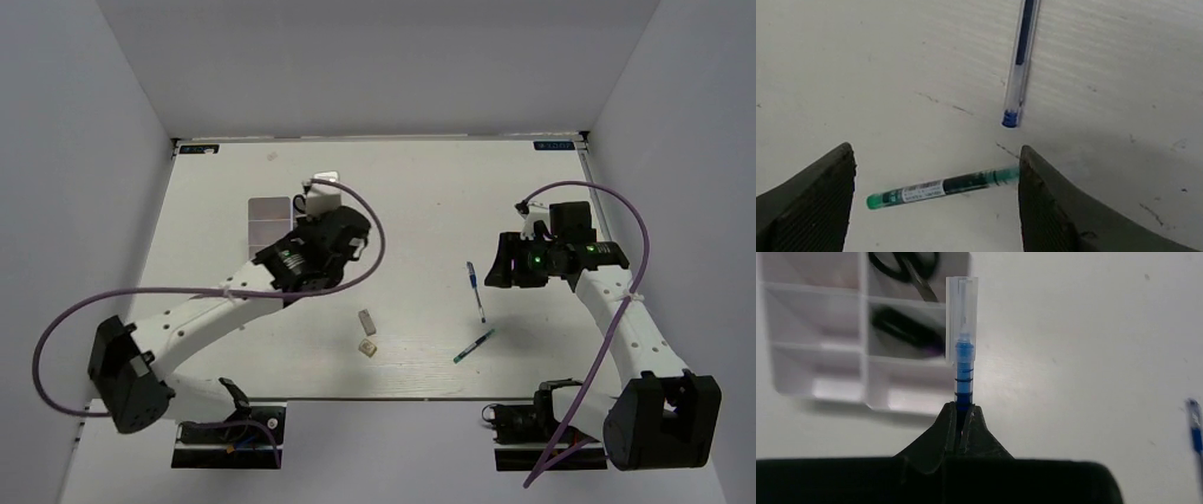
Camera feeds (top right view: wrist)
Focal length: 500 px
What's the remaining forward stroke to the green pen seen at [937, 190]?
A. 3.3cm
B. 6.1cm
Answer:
B. 6.1cm
